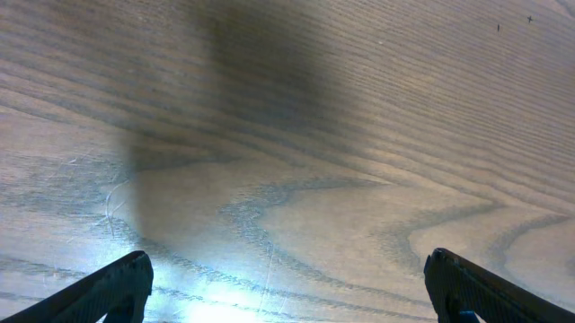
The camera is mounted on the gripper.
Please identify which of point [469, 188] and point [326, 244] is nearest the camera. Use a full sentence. Comparing how far point [469, 188] and point [326, 244] are from the camera, the nearer is point [326, 244].
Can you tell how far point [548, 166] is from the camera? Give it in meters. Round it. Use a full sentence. The depth of point [548, 166] is 0.26 meters.
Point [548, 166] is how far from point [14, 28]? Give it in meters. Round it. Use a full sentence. Measured in 3D, the distance from point [14, 28] to point [548, 166] is 0.39 meters.
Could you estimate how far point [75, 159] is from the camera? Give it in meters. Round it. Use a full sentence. In camera coordinates, point [75, 159] has a depth of 0.15 meters.
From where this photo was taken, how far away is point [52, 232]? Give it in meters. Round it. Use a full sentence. The camera is separated from point [52, 232] by 0.15 meters.
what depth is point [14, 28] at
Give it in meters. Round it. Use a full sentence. Point [14, 28] appears at a camera distance of 0.15 meters.
